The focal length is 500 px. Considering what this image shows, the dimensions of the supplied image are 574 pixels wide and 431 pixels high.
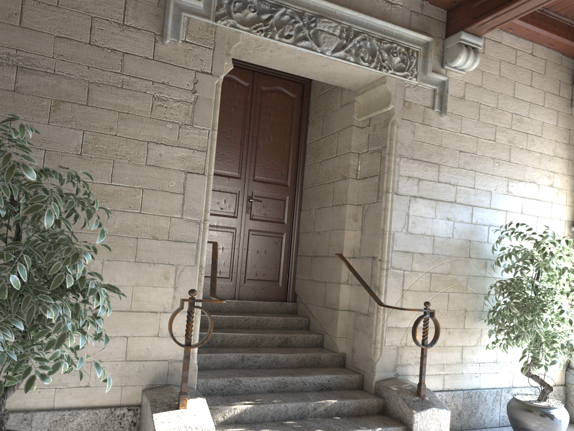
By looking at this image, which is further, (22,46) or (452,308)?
(452,308)

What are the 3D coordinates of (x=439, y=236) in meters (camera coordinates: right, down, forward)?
(1.14, -0.02, 3.71)

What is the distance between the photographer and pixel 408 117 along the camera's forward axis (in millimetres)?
3596

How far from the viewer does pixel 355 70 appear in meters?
3.47

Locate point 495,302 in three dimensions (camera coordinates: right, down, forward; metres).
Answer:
(1.66, 0.51, 3.96)

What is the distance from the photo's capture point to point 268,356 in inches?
138

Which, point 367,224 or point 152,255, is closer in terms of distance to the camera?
point 152,255

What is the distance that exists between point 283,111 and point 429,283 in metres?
2.01

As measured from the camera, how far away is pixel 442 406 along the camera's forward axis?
322 cm

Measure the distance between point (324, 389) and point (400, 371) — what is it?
571mm

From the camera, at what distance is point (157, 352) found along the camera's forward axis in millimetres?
2813

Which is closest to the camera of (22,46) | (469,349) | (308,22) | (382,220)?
(22,46)

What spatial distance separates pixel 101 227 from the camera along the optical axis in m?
2.09

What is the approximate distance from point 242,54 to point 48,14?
4.01ft

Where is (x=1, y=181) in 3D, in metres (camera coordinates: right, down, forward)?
(-1.15, -0.23, 2.01)

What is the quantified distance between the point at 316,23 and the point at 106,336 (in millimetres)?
2356

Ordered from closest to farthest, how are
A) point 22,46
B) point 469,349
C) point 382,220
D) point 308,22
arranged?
point 22,46 < point 308,22 < point 382,220 < point 469,349

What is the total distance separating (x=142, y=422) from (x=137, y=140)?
154 cm

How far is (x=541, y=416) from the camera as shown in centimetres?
342

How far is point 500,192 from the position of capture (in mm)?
3987

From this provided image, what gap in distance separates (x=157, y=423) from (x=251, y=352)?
113 cm

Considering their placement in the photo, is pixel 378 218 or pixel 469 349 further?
pixel 469 349

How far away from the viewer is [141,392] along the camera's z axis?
2773 millimetres
